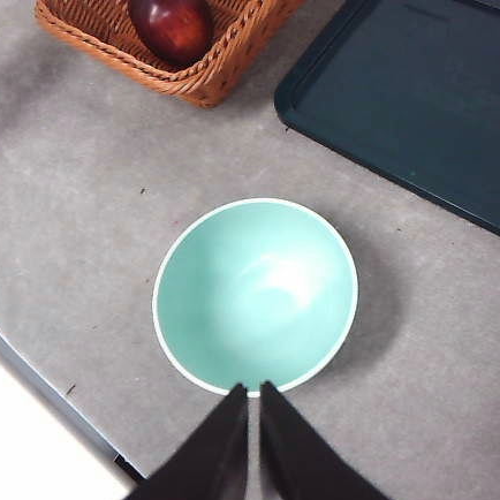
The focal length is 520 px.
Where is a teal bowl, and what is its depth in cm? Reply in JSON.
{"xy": [256, 293], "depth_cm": 34.7}
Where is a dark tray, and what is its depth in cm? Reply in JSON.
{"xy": [474, 103], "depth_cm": 36.0}
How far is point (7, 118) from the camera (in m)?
0.474
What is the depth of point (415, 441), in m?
0.298
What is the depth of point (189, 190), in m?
0.398
